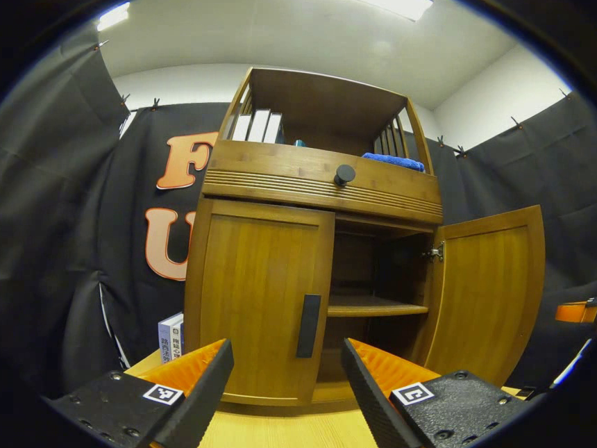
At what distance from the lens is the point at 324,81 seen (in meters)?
0.64

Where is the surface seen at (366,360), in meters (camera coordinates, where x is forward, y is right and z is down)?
(0.110, 0.044, 0.095)

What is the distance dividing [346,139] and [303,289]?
0.81 m

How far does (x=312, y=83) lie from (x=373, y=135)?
0.40 m

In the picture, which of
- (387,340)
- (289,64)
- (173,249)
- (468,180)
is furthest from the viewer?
(289,64)

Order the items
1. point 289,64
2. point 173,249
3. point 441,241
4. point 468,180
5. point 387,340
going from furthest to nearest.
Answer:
1. point 289,64
2. point 468,180
3. point 173,249
4. point 387,340
5. point 441,241

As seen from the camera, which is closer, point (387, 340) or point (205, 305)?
point (205, 305)

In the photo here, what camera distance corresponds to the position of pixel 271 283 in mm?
396

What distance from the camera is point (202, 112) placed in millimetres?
884

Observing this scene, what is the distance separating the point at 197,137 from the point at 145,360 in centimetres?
102.9

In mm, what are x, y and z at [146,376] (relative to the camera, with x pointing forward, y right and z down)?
(66, -76, 87)

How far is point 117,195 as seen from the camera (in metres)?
0.71

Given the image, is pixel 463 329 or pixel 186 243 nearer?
pixel 463 329

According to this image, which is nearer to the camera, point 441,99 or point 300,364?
point 300,364

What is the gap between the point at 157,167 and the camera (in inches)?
30.97

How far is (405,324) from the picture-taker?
0.50 m

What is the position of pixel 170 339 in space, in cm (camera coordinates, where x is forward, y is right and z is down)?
(43.0, -32.8, 33.7)

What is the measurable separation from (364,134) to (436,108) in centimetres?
186.1

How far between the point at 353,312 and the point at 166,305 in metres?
0.73

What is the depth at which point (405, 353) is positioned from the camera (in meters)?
0.45

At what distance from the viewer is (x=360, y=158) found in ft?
1.54

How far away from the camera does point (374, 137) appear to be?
0.92 meters

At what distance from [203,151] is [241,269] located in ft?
2.27
